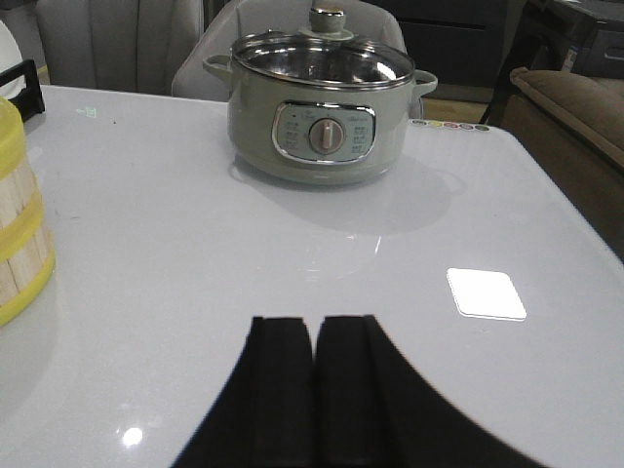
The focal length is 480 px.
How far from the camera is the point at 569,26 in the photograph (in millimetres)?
1720

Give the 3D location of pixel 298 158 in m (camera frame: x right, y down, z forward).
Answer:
(-0.012, -0.076, 0.566)

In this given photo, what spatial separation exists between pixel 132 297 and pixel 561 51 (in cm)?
181.6

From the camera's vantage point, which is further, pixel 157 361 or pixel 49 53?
pixel 49 53

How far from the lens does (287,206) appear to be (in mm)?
577

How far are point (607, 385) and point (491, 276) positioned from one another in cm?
14.1

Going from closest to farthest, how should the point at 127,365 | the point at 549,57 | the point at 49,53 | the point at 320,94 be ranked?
the point at 127,365, the point at 320,94, the point at 49,53, the point at 549,57

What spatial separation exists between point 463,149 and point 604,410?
0.48 metres

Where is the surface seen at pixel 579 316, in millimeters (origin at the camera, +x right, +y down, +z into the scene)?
(257, 89, 460)

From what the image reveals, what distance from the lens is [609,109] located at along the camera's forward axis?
121.4cm

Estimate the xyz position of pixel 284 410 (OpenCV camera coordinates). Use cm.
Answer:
(-0.4, 3.3, 8.5)

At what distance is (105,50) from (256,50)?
3.414 ft

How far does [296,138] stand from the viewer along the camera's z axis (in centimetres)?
55.4

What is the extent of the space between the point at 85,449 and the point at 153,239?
23.1cm

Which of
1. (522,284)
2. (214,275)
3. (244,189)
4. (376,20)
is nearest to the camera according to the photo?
(214,275)

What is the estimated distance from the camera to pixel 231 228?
527 mm

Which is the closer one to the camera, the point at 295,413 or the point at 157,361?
the point at 295,413

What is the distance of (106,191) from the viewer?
568mm

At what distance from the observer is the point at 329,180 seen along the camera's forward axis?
593 millimetres

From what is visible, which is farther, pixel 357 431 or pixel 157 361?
pixel 157 361

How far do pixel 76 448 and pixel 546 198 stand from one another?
0.61m

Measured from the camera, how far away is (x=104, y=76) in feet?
4.92

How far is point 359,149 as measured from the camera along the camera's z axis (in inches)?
22.37
